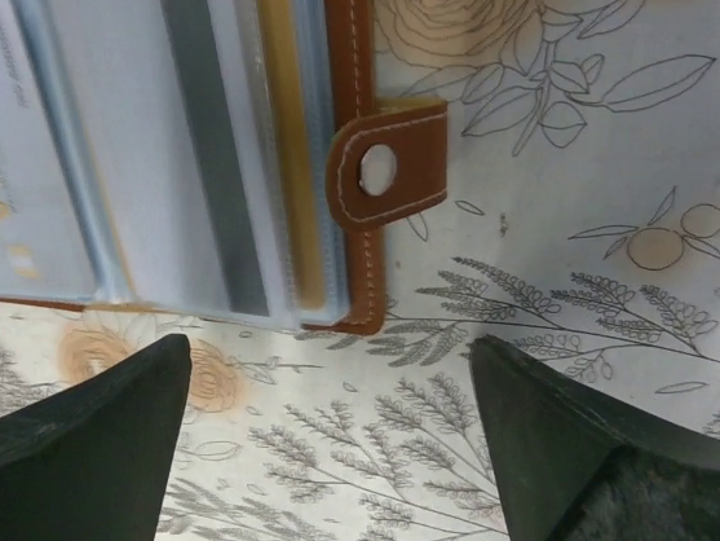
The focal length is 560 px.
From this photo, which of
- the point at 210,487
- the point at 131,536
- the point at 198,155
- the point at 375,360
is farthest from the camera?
the point at 210,487

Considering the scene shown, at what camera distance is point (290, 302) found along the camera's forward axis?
0.143 meters

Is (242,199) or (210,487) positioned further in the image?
(210,487)

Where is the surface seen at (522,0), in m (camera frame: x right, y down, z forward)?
(0.033, -0.056, 0.117)

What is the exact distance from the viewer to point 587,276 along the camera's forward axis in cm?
13.7

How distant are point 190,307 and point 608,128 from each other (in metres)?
0.115

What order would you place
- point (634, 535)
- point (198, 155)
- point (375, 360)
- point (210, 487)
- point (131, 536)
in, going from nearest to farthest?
point (634, 535) → point (131, 536) → point (198, 155) → point (375, 360) → point (210, 487)

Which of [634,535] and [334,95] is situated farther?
[334,95]

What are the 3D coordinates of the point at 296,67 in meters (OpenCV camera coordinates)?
(-0.014, -0.044, 0.121)

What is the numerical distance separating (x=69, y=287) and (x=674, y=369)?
0.567 feet

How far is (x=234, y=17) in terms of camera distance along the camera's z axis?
0.118 metres

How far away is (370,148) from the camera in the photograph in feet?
0.338

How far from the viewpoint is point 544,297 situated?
0.142 meters

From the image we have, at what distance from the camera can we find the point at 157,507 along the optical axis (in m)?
0.121

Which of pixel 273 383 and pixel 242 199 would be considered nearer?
pixel 242 199

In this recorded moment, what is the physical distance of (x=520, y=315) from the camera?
0.479 ft

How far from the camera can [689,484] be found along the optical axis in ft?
0.202

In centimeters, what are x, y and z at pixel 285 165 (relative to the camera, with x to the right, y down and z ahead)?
(-1.8, -2.4, 13.0)

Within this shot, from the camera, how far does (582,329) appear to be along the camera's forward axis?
0.143m

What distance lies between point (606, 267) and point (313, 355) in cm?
8.4

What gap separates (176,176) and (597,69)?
10.0 cm

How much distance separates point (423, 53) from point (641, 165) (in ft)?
0.176

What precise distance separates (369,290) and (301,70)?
58 mm
